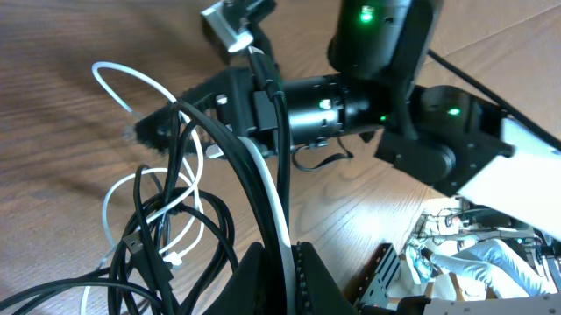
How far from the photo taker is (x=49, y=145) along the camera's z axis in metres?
0.28

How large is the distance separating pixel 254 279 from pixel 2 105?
13.24 inches

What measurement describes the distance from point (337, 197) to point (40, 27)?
0.52m

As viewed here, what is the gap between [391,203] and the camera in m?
0.73

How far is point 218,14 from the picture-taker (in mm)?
217

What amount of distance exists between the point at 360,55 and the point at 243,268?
0.581 ft

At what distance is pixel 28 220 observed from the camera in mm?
263

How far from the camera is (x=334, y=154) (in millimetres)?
603

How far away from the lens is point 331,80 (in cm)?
23.8

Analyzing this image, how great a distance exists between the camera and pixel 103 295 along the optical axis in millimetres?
289

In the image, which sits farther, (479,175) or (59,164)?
(59,164)

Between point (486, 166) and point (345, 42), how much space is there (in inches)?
5.30

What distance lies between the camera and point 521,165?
19.7 cm

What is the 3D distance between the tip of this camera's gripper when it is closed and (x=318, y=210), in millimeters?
451

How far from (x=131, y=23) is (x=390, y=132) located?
1.164 feet

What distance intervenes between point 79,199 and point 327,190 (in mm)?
405

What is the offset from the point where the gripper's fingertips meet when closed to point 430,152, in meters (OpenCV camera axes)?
(0.108, -0.038, 0.109)

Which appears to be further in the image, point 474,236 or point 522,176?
point 474,236

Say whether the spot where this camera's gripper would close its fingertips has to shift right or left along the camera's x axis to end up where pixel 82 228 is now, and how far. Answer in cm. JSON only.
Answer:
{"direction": "left", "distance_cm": 20.4}

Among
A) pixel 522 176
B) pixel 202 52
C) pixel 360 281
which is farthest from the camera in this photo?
pixel 360 281

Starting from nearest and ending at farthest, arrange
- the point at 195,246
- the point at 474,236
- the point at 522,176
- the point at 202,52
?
the point at 522,176
the point at 195,246
the point at 202,52
the point at 474,236

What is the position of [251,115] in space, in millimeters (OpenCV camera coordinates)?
(-22, -30, 196)

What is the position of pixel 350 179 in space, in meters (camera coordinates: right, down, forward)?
(0.148, 0.048, 0.625)

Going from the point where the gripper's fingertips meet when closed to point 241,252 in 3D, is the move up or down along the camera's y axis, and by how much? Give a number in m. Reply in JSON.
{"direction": "down", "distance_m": 0.102}

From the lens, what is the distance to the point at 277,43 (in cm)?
55.7

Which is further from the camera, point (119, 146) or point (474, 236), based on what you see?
point (474, 236)

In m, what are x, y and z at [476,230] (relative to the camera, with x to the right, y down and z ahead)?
(1.868, 0.701, 2.719)
